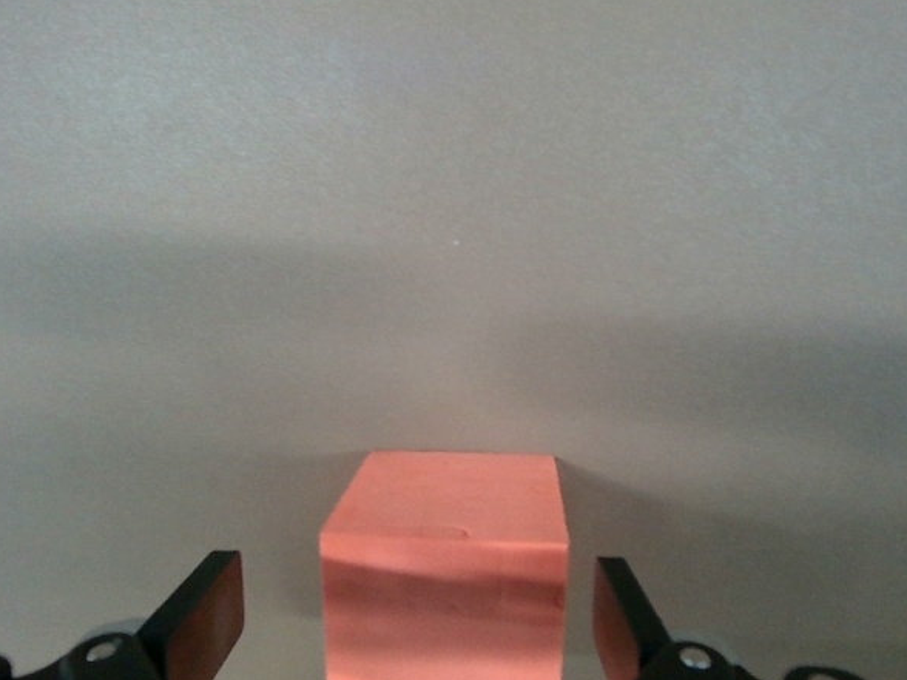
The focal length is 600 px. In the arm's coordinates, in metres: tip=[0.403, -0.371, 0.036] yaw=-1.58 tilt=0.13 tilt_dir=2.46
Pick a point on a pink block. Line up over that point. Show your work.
Pink block: pixel (446, 545)
Where the gripper would land: (419, 585)
Offset right in the picture ≈ 0.009 m
Offset up in the picture ≈ 0.020 m
Picture right, in the arm's axes = (cos(yaw), sin(yaw)) = (cos(-1.58), sin(-1.58)) = (-0.009, -1.000)
Picture up, in the arm's axes = (-sin(yaw), cos(yaw)) = (1.000, -0.009)
Move = offset right * picture right + offset up * picture up = 0.009 * (-0.009, -1.000) + 0.020 * (1.000, -0.009) = (0.020, -0.009) m
Target = tip + move = (0.403, -0.371) + (0.020, -0.009) = (0.423, -0.380) m
Length of the move = sqrt(0.020^2 + (-0.009)^2) = 0.022 m
Already lined up (within 0.02 m)? 0.022 >= 0.02, so no
